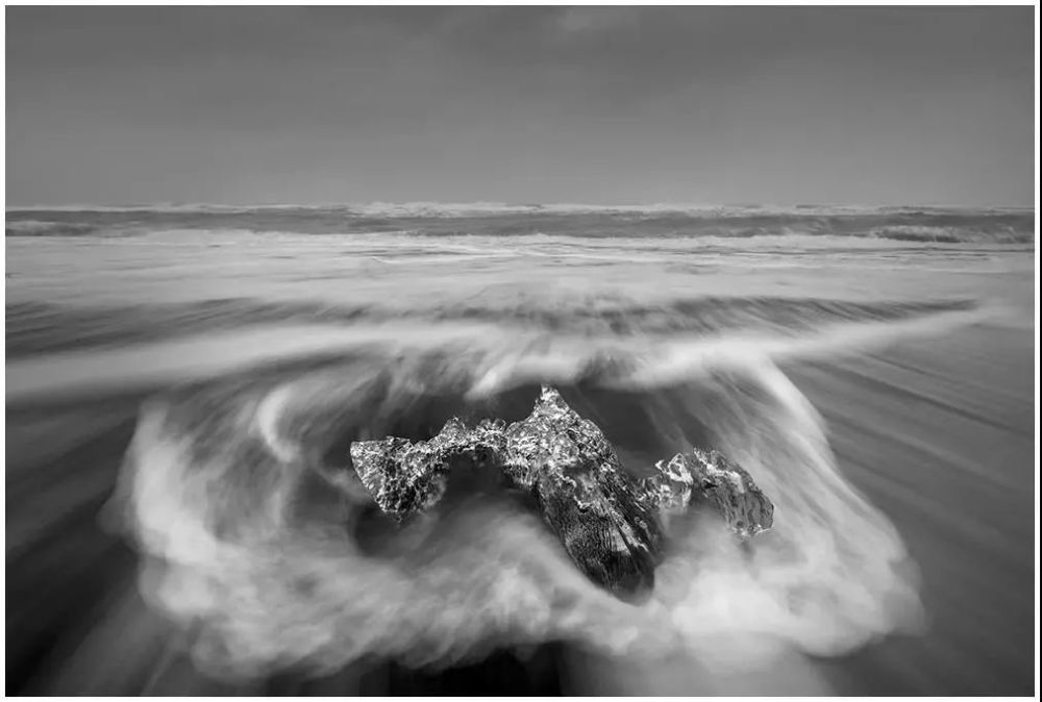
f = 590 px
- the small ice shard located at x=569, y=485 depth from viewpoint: 111.3 cm.
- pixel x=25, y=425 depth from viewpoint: 135.4 cm.
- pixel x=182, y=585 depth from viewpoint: 103.5 cm.
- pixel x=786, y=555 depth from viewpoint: 113.0 cm.
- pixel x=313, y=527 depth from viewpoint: 114.2 cm.
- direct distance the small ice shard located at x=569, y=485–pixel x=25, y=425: 126.5 cm.
